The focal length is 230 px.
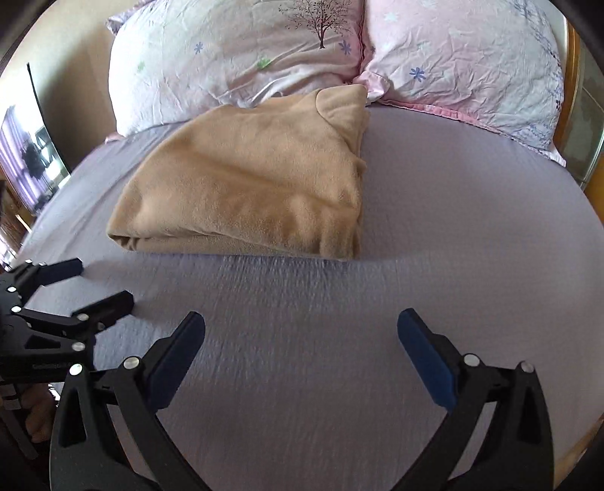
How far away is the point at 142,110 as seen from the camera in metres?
0.318

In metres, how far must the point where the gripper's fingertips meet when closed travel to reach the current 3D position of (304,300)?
0.006

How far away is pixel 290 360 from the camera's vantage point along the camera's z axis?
11.2cm

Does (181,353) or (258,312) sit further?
(258,312)

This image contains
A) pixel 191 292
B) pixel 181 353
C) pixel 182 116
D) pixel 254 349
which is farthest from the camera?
pixel 182 116

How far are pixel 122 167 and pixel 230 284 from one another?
319mm

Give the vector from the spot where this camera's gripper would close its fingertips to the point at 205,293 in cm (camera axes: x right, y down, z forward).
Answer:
(-6.3, -0.5, 1.1)

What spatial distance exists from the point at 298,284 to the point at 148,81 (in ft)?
1.460

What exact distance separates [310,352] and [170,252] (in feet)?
0.411

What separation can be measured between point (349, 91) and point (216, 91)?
0.228 meters

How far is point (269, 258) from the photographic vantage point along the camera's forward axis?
0.153m

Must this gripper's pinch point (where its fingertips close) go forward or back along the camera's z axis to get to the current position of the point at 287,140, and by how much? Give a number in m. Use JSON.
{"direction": "forward", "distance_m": 0.027}

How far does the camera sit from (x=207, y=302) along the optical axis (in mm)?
136

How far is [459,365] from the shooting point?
0.199 feet

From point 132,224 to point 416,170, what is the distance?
0.257 metres

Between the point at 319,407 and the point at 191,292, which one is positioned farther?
the point at 191,292

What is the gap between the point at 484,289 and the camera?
0.401 feet

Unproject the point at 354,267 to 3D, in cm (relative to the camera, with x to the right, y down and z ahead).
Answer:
(3.3, 1.4, 14.4)

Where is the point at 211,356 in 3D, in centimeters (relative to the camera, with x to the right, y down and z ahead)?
(-5.1, 6.3, 11.5)

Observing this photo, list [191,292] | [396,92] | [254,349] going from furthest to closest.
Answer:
[396,92], [191,292], [254,349]

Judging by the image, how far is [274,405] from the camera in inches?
3.83

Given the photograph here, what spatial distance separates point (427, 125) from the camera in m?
0.275

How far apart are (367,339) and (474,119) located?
42.8 centimetres

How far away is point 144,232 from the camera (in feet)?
0.466

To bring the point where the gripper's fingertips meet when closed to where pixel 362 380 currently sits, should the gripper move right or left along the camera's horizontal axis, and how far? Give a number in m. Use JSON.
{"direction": "right", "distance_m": 0.031}

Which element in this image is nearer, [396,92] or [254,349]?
[254,349]

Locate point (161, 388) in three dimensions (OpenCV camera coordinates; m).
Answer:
(-0.050, 0.051, 0.060)
